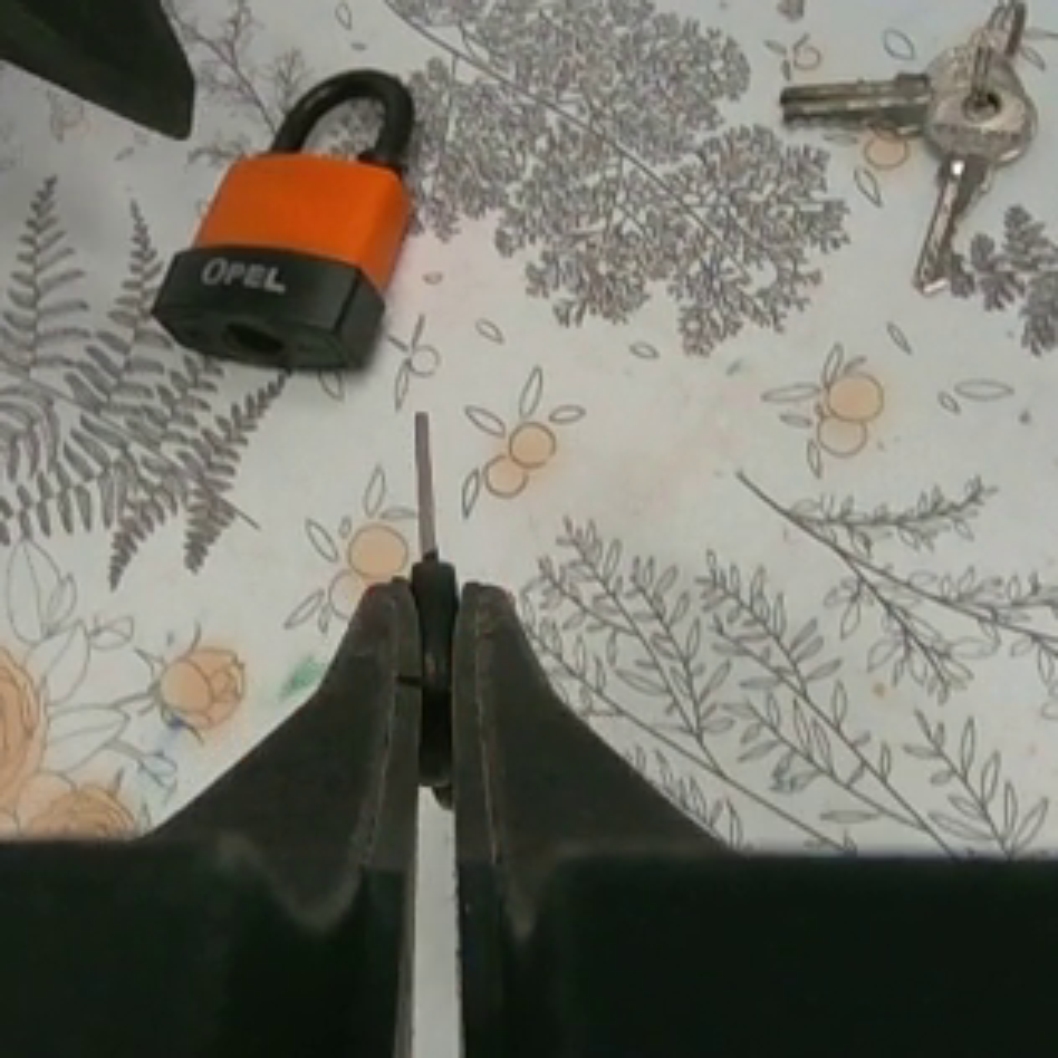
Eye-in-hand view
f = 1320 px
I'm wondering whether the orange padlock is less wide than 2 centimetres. No
